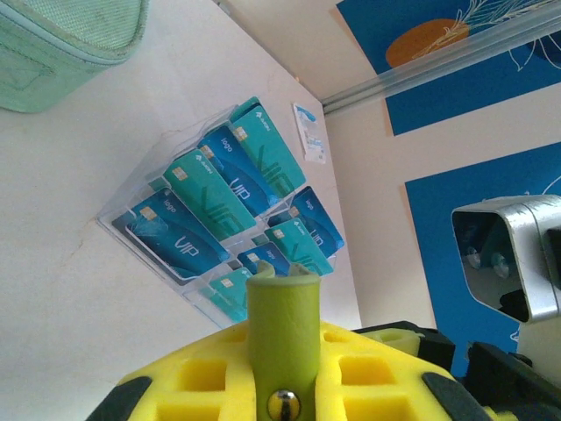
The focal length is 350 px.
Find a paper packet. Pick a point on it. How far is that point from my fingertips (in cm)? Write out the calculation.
Where the fingertips would meet: at (286, 338), depth ~ 9.4 cm
Paper packet: at (308, 146), depth ~ 63.8 cm
Forward = object depth - fingertip depth = 63.8 - 9.4 = 54.4 cm
Right of the fingertips ~ 4.8 cm
Down from the fingertips ~ -15.3 cm
Distance = sqrt(forward**2 + right**2 + down**2) = sqrt(54.4**2 + 4.8**2 + (-15.3)**2) = 56.7 cm
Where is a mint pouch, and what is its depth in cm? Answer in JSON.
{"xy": [61, 35], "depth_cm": 16.8}
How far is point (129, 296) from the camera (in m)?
0.263
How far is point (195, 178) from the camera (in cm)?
27.1
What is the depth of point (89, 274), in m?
0.240
